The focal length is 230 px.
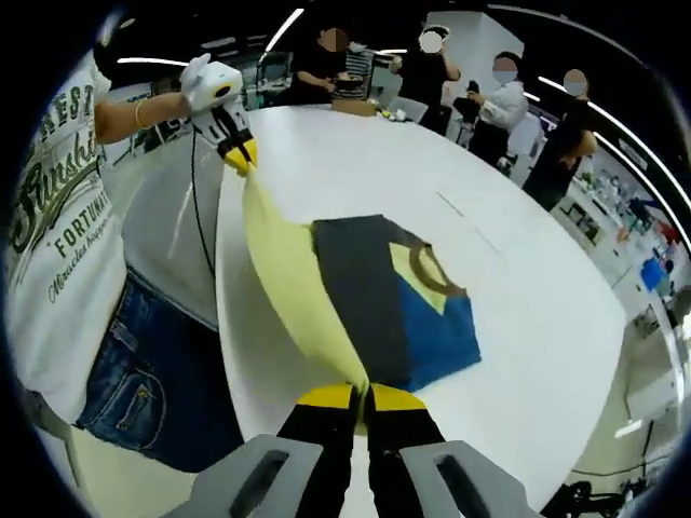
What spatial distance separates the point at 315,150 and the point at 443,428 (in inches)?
32.93

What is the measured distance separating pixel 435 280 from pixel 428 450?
344 mm

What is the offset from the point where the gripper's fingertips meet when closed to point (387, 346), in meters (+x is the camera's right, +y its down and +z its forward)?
(0.029, 0.038, 0.160)

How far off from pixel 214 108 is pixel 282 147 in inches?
22.53

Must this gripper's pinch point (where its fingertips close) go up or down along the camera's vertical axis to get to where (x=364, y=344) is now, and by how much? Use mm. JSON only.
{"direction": "down", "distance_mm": 33}

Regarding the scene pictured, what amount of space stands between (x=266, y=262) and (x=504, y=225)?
0.617m

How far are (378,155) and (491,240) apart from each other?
1.577 feet

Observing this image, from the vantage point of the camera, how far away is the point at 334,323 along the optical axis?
0.144 metres

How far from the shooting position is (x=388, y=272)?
0.370m

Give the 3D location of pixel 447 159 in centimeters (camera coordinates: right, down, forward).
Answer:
(37.9, -48.3, 80.5)

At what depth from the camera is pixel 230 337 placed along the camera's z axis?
28.3 cm

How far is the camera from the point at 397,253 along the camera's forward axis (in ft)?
1.321

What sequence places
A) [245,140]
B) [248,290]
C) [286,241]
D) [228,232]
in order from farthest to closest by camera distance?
[228,232], [248,290], [245,140], [286,241]

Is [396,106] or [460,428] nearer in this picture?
[460,428]

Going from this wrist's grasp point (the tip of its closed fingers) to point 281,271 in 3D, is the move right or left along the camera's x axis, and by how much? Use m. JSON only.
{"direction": "left", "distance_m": 0.064}

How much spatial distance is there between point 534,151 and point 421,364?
100.42 inches

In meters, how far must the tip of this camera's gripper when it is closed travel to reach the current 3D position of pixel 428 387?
0.187

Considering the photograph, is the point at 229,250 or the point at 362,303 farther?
the point at 229,250

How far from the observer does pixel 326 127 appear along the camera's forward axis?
3.031 ft

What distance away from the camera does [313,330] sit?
13.9 cm

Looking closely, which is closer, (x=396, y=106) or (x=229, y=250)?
(x=229, y=250)

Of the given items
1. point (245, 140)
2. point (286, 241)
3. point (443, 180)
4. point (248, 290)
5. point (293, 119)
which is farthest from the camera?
point (293, 119)

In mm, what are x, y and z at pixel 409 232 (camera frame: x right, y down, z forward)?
(108, -87, 445)

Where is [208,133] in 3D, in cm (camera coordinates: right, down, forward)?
(-20.6, -20.0, 22.5)

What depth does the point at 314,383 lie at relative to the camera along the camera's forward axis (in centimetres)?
25.9

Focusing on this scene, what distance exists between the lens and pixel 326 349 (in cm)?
13.4

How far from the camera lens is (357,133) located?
0.892 meters
